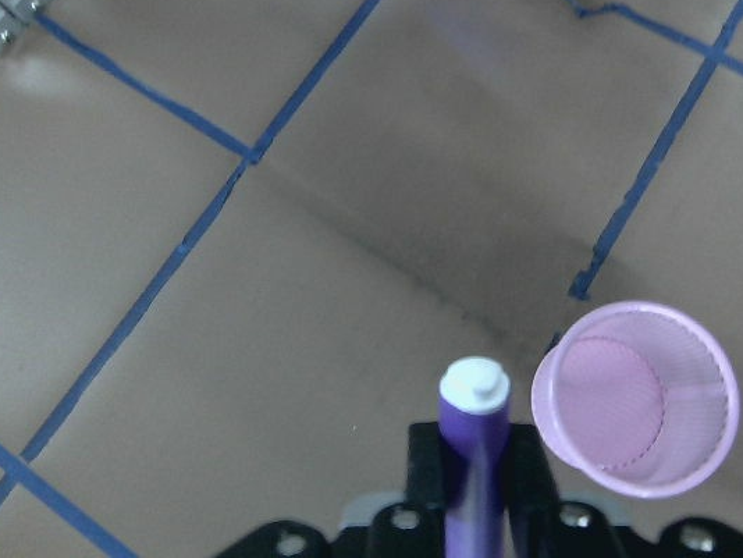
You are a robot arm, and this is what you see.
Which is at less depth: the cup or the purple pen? purple pen
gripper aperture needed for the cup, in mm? 92
